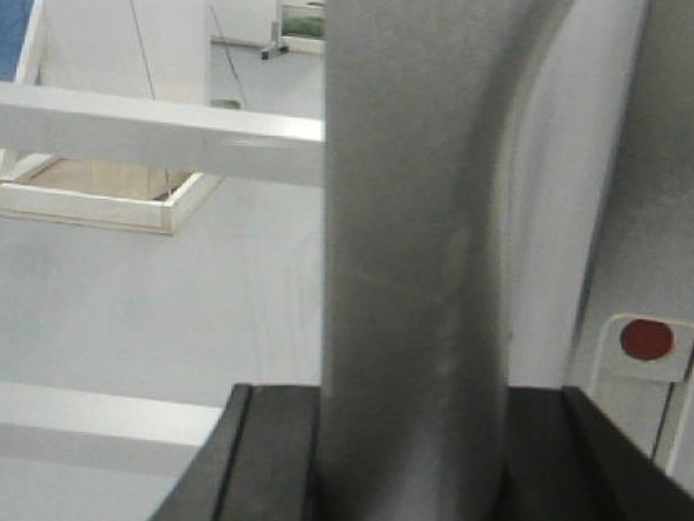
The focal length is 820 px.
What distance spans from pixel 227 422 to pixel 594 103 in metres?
0.143

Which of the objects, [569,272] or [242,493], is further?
[569,272]

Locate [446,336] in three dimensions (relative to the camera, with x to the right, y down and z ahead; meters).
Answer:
(0.010, 0.008, 0.084)

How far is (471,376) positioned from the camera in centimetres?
8.6

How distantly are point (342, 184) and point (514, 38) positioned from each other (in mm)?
22

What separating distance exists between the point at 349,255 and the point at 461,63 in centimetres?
2.3

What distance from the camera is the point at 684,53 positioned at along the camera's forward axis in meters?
0.175

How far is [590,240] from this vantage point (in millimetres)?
200

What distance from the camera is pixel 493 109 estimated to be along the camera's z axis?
0.235 ft

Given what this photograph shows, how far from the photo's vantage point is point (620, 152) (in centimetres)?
18.8

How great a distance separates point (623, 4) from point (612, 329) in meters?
0.084

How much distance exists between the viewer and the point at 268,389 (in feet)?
0.343

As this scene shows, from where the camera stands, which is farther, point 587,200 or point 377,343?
point 587,200

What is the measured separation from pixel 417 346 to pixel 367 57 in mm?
30

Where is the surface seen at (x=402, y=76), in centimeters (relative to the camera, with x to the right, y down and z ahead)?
(0.5, -1.6, 7.2)

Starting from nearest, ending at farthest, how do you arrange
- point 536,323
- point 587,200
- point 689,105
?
point 689,105, point 587,200, point 536,323

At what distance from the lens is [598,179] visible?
7.83 inches

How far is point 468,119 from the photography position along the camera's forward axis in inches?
2.84

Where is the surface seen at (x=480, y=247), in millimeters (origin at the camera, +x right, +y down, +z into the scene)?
(13, -1, 80)

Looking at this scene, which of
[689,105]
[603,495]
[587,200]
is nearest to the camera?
[603,495]

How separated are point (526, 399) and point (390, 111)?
4.8 cm

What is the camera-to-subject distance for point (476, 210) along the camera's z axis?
3.06 inches
